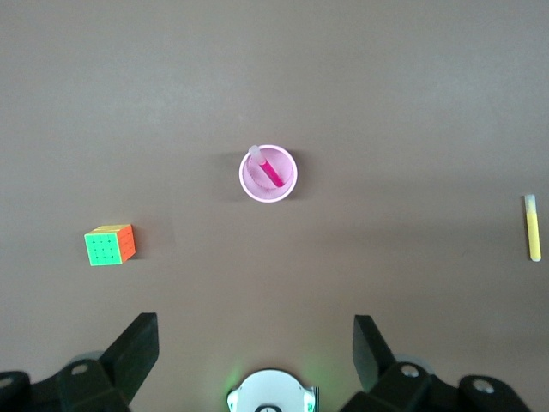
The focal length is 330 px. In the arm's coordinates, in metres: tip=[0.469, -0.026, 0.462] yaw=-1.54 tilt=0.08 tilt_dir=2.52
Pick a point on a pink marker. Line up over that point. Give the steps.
Pink marker: pixel (254, 150)
Spot straight below the gripper: (284, 204)
Gap right in the image ~ -0.040 m
Gap up in the image ~ 0.098 m
Image right, in the arm's axes = (cos(yaw), sin(yaw)) = (cos(-1.54), sin(-1.54)) = (0.031, -1.000)
Image up, in the arm's axes = (-sin(yaw), cos(yaw)) = (1.000, 0.031)
Move = gap right * image right + gap up * image up = -0.040 * (0.031, -1.000) + 0.098 * (1.000, 0.031) = (0.097, 0.043) m
Target = tip + move = (0.469, -0.026) + (0.097, 0.043) = (0.566, 0.017) m
Length of the move = sqrt(0.097**2 + 0.043**2) = 0.106 m
Lined up before moving (within 0.02 m)? 0.106 >= 0.02, so no
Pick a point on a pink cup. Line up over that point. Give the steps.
Pink cup: pixel (256, 190)
Spot straight below the gripper: (284, 204)
Gap right in the image ~ -0.045 m
Gap up in the image ~ 0.032 m
Image right, in the arm's axes = (cos(yaw), sin(yaw)) = (cos(-1.54), sin(-1.54)) = (0.031, -1.000)
Image up, in the arm's axes = (-sin(yaw), cos(yaw)) = (1.000, 0.031)
Move = gap right * image right + gap up * image up = -0.045 * (0.031, -1.000) + 0.032 * (1.000, 0.031) = (0.031, 0.046) m
Target = tip + move = (0.469, -0.026) + (0.031, 0.046) = (0.500, 0.020) m
Length of the move = sqrt(0.031**2 + 0.046**2) = 0.055 m
Lined up before moving (within 0.02 m)? 0.055 >= 0.02, so no
